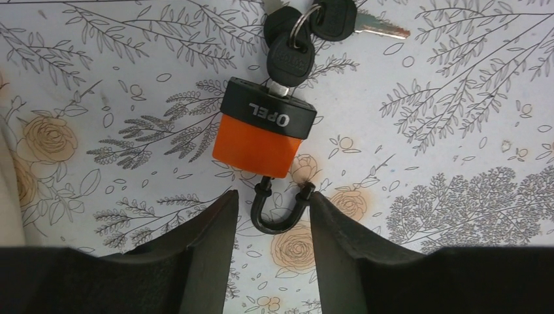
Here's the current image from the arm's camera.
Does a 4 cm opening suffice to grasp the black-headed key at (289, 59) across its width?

Yes

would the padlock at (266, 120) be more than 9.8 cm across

No

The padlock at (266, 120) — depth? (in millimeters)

Depth: 134 mm.

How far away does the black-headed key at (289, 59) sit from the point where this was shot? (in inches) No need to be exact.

The depth is 5 in.

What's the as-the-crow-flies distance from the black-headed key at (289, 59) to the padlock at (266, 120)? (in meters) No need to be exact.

The distance is about 0.03 m.

